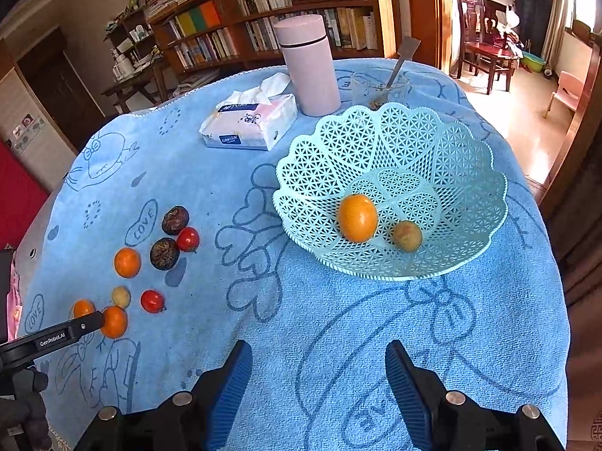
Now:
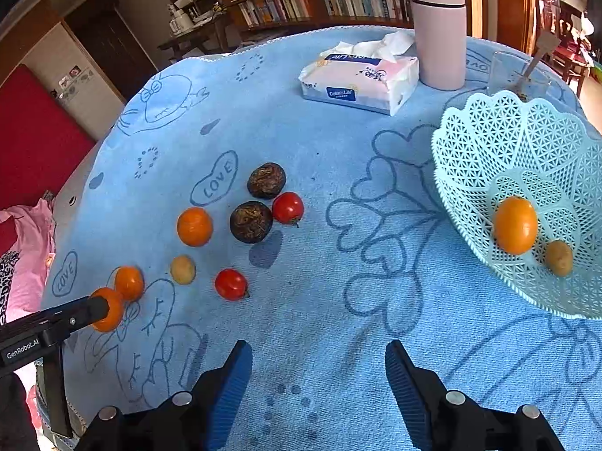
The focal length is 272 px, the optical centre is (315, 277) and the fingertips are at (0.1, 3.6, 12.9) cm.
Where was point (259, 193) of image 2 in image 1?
[169, 231]
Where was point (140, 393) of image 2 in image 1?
[98, 398]
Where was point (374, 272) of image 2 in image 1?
[247, 277]
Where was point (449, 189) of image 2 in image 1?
[296, 202]
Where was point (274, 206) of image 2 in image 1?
[178, 239]
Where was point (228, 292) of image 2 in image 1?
[151, 308]
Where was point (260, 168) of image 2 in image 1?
[169, 212]
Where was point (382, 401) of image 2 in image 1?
[258, 373]
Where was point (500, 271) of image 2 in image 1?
[328, 258]
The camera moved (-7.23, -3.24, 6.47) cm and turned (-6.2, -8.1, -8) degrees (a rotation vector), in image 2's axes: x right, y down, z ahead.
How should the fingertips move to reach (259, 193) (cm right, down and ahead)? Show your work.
Same point in image 1: (169, 231)
Lens distortion: too large to triangulate
Estimated depth: about 25.0 cm
Right of the camera: about -5.4 cm
Down from the camera: about -8.2 cm
From the fingertips = (right, down, depth) - fingertips = (-5.4, -8.2, 25.0) - (0.1, 3.6, 12.9) = (-5.5, -11.8, 12.1) cm
Between the fingers? no
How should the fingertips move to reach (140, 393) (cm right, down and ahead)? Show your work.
Same point in image 1: (98, 398)
Lens distortion: too large to triangulate
Estimated depth: about 21.8 cm
Right of the camera: about -18.0 cm
Down from the camera: about 11.9 cm
From the fingertips = (right, down, depth) - fingertips = (-18.0, 11.9, 21.8) - (0.1, 3.6, 12.9) = (-18.1, 8.3, 8.9) cm
Between the fingers? no
